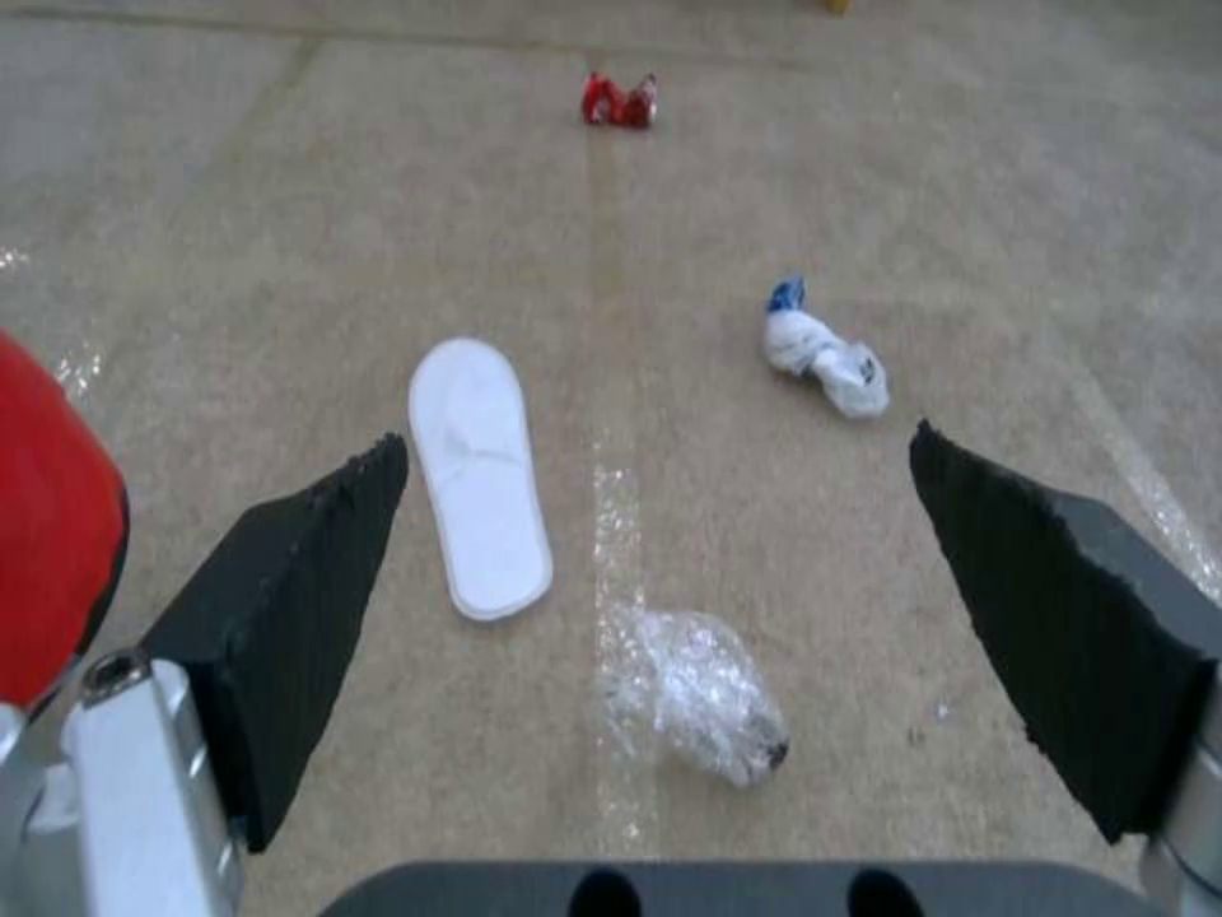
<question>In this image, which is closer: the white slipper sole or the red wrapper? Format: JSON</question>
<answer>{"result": "white slipper sole"}</answer>
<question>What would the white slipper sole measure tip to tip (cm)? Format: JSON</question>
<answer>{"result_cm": 27.7}</answer>
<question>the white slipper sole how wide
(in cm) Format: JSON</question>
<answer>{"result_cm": 9.8}</answer>
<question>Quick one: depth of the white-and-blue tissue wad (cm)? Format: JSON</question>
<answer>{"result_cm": 64.4}</answer>
